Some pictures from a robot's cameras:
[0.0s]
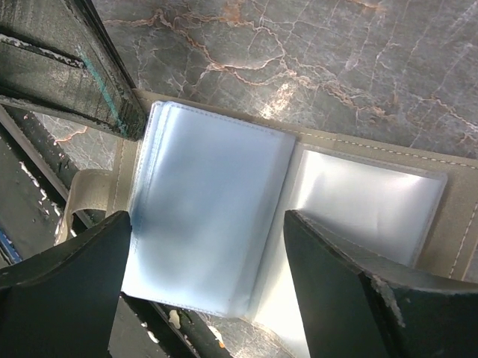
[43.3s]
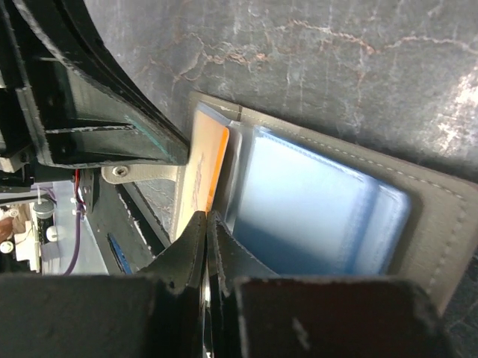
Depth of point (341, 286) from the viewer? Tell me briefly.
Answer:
It's roughly 34 millimetres from the lens.
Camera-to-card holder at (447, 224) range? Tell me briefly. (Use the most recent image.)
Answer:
88 millimetres.
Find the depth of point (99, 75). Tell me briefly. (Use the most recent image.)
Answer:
It's roughly 163 millimetres from the lens.
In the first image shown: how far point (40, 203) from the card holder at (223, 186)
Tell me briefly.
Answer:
Straight line: 159 millimetres.
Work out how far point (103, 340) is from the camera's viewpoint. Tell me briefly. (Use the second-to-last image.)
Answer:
Point (103, 340) sits about 107 millimetres away.
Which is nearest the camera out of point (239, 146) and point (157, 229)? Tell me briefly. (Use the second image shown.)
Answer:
Going with point (239, 146).
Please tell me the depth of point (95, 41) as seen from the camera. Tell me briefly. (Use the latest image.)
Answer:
Maybe 175 millimetres.
